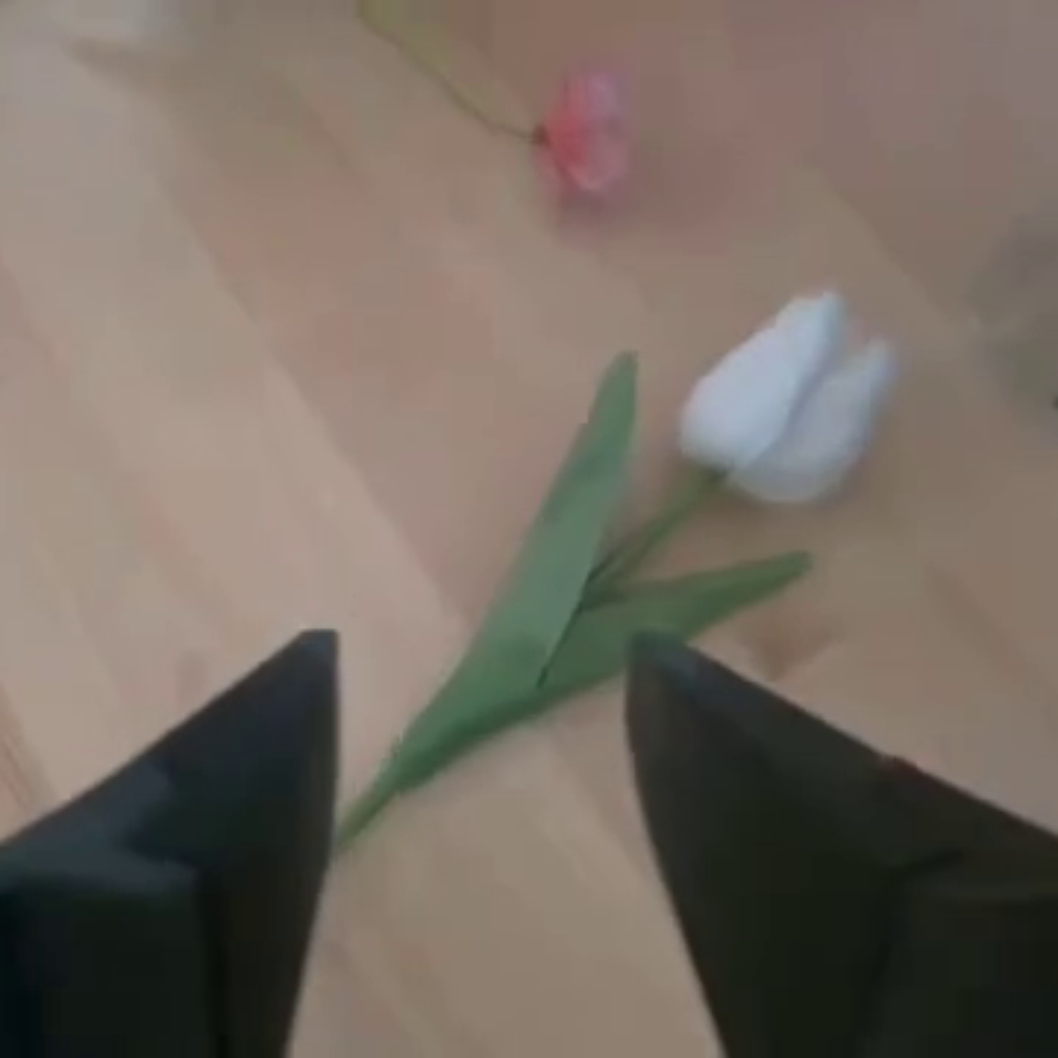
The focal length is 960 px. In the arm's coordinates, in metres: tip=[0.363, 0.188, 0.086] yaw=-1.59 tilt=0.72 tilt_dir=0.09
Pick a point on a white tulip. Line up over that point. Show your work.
White tulip: pixel (789, 389)
Spot straight below the gripper: (502, 774)
Error right in the picture ≈ 0.058 m
Error up in the picture ≈ 0.068 m
Picture right, in the arm's axes = (cos(yaw), sin(yaw)) = (cos(-1.59), sin(-1.59)) = (-0.019, -1.000)
Picture up, in the arm's axes = (-sin(yaw), cos(yaw)) = (1.000, -0.019)
Move = error right · picture right + error up · picture up = 0.058 · (-0.019, -1.000) + 0.068 · (1.000, -0.019) = (0.067, -0.059) m
Goal = tip + move = (0.363, 0.188) + (0.067, -0.059) = (0.430, 0.129) m
Length of the move = √(0.067² + (-0.059)²) = 0.089 m
Lined up before the move (within 0.02 m)? 0.089 ≥ 0.02, so no
